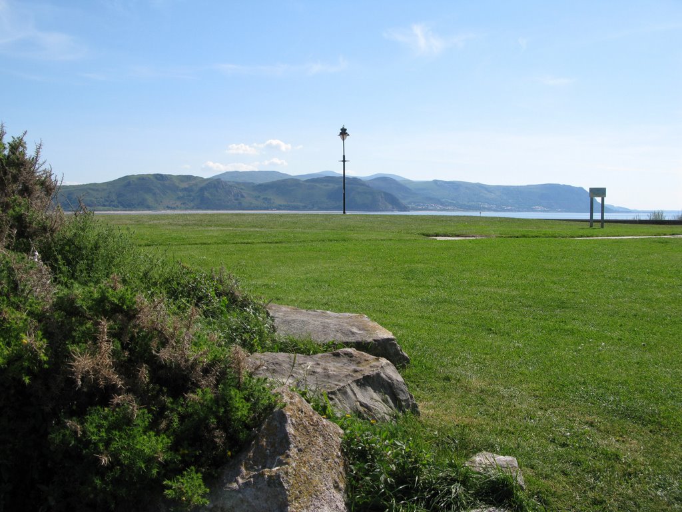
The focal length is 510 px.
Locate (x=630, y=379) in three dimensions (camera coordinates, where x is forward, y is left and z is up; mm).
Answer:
(6176, -3486, -1488)

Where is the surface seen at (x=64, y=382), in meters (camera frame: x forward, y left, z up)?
(3.38, 1.83, -0.83)

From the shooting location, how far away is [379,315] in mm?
8922

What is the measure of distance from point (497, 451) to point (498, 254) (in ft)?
43.2

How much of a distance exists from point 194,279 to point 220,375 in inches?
137

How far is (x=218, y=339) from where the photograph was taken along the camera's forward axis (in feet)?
14.8

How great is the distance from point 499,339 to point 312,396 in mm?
4245

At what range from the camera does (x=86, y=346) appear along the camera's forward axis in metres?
3.46

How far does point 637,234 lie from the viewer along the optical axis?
87.9ft

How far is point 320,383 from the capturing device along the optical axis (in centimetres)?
461

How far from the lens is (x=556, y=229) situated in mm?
32281

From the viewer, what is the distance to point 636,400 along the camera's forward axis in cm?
560

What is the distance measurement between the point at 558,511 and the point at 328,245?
652 inches

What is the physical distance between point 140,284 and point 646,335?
7440 millimetres

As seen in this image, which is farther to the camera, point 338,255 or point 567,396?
point 338,255

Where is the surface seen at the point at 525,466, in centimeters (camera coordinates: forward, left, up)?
(424, -152, -174)

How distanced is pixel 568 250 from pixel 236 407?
55.8ft

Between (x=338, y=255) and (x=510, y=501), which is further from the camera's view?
(x=338, y=255)

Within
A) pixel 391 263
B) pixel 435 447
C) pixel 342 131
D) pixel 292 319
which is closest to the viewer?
pixel 435 447

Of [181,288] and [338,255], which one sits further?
[338,255]

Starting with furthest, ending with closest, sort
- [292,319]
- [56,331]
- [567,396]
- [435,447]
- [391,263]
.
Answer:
1. [391,263]
2. [292,319]
3. [567,396]
4. [435,447]
5. [56,331]

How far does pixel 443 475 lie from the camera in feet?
12.1

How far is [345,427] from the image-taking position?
4.04 meters
